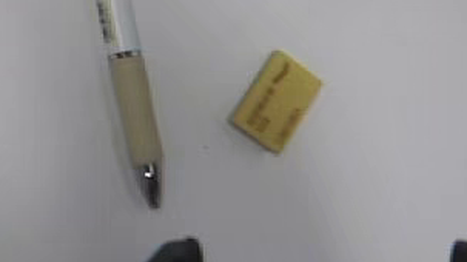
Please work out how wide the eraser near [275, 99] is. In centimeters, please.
~2.3 centimeters

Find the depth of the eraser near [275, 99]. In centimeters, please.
~27.2 centimeters

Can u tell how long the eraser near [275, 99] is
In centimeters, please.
~3.2 centimeters

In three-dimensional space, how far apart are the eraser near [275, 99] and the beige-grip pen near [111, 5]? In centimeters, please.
~6.5 centimeters

